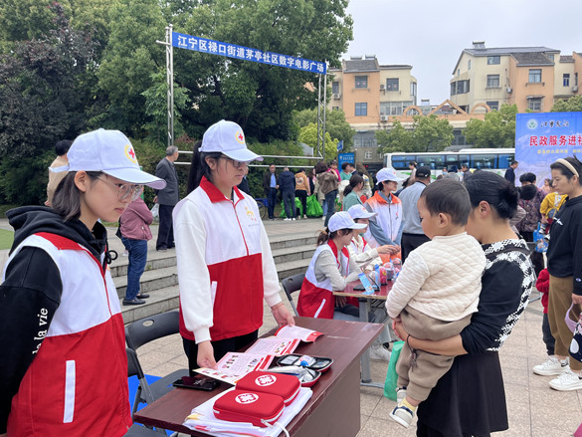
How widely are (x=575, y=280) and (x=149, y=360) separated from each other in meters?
3.72

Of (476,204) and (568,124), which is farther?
(568,124)

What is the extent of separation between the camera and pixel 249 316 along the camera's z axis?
2.16m

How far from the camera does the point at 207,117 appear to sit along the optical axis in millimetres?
17103

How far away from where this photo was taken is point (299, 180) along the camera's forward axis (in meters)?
12.8

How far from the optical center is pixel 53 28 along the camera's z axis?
1798 centimetres

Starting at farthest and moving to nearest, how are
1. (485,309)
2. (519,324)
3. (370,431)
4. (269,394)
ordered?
(519,324) > (370,431) > (485,309) > (269,394)

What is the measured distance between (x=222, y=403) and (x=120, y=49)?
52.9 ft

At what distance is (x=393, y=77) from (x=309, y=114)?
63.2 ft

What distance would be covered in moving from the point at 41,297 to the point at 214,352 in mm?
1084

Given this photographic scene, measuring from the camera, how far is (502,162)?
23322 millimetres

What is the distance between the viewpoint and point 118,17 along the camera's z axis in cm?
1560

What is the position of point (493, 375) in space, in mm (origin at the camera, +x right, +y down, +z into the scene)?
(834, 646, 1829)

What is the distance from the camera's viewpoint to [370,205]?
5.58 meters

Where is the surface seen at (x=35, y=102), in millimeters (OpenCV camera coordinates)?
(-8971, -4084, 15576)

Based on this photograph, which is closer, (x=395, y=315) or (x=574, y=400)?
(x=395, y=315)

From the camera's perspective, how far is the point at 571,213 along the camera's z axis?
138 inches

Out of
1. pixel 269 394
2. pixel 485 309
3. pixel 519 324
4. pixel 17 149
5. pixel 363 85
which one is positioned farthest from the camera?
pixel 363 85

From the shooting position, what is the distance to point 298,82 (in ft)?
56.8

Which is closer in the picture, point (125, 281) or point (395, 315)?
point (395, 315)

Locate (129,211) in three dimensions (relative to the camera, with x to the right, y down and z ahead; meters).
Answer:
(-1.86, -0.08, 5.12)

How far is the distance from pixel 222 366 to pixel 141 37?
1564cm

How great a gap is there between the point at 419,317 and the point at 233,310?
850 mm
